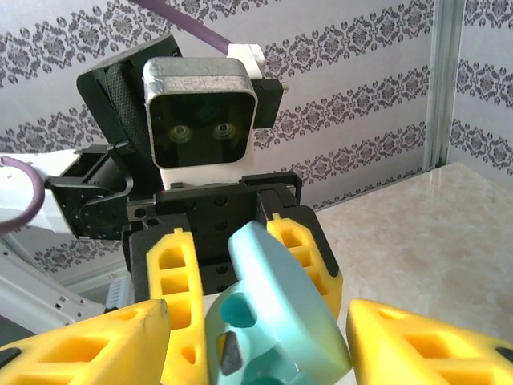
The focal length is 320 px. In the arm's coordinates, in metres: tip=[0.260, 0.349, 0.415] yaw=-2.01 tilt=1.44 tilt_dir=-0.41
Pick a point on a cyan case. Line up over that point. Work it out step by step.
Cyan case: pixel (272, 322)
Going straight down, the gripper lands at: (258, 315)
Offset right in the image ~ 0.006 m
Offset up in the image ~ -0.007 m
Image right, in the arm's axes = (cos(yaw), sin(yaw)) = (cos(-2.01), sin(-2.01)) = (-0.425, -0.905)
Image up, in the arm's axes = (-sin(yaw), cos(yaw)) = (0.905, -0.425)
Move = offset right * image right + offset up * image up = 0.006 * (-0.425, -0.905) + (-0.007) * (0.905, -0.425) = (-0.009, -0.002) m
Goal = tip + move = (0.260, 0.349) + (-0.009, -0.002) = (0.251, 0.347) m
Length of the move = sqrt((-0.009)**2 + (-0.002)**2) = 0.009 m
Lined up to begin with (within 0.02 m)? 0.009 < 0.02, so yes
